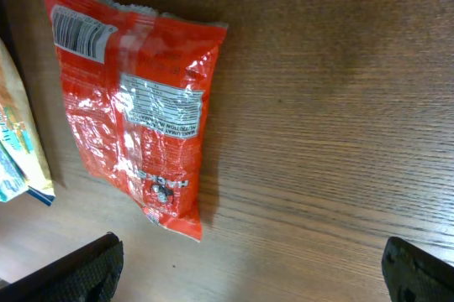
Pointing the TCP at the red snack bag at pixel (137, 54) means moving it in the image up.
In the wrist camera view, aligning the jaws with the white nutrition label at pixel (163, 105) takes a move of 4.7 centimeters left and 3.3 centimeters up.
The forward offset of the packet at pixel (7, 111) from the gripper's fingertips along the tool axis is 14.7 centimeters.
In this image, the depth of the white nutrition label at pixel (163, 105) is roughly 14.3 centimeters.
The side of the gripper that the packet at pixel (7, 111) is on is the left.
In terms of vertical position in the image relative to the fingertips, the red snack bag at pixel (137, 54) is further up.
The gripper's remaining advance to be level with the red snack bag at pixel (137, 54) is 7.0 centimeters.
